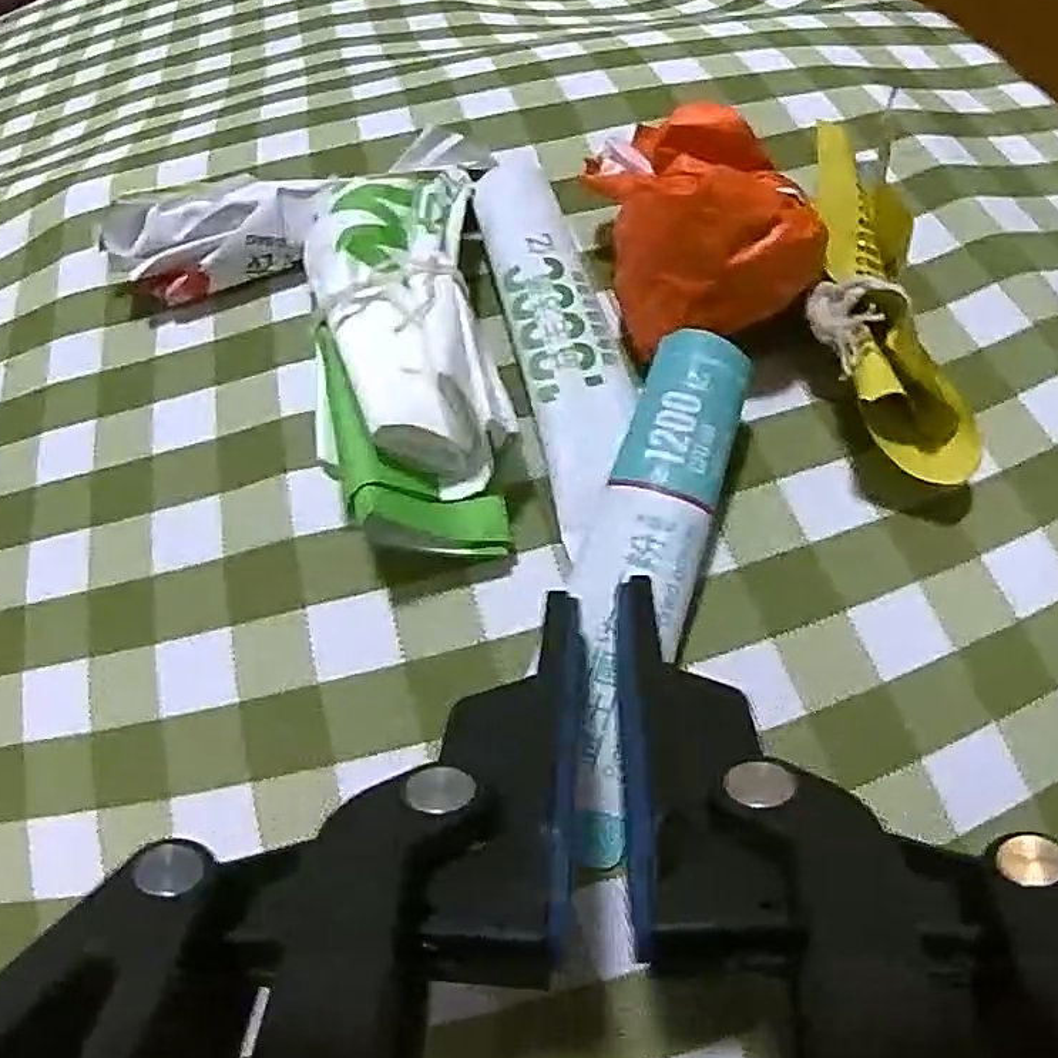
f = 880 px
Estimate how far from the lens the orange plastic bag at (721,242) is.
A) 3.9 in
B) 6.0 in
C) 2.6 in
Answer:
B) 6.0 in
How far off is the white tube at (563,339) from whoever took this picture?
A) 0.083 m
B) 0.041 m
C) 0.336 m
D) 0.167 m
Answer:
D) 0.167 m
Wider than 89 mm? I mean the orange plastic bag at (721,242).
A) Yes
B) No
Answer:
B) No
